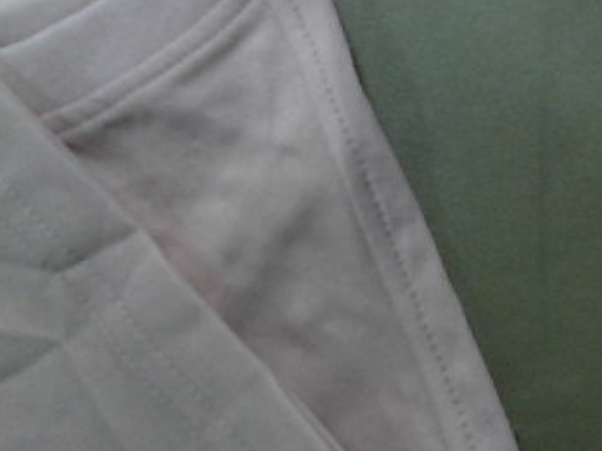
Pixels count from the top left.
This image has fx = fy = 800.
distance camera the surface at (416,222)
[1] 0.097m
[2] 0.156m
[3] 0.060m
2
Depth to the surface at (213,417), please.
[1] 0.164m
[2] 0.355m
1
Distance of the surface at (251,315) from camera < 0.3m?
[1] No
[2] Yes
2
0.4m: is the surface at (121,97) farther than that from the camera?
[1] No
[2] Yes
1
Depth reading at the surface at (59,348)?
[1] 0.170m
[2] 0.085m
1
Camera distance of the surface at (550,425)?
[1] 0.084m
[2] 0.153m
2
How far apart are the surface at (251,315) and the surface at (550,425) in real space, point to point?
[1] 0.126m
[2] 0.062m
2
